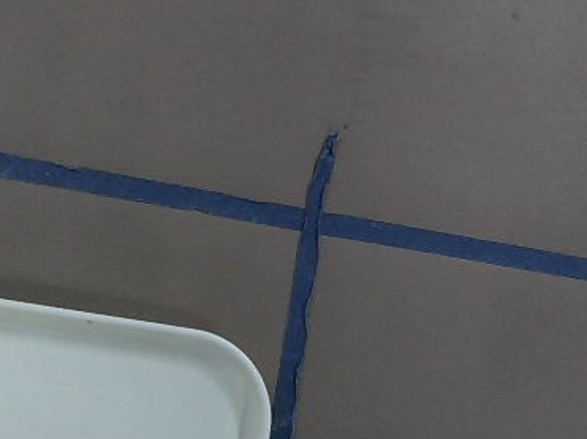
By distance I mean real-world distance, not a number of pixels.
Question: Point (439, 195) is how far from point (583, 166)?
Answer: ~0.069 metres

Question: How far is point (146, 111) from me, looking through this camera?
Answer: ~0.308 metres

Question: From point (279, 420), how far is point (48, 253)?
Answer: ~0.114 metres

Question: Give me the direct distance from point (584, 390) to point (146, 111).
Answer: ~0.222 metres

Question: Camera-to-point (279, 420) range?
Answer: ~0.295 metres

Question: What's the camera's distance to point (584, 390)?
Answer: ~0.316 metres

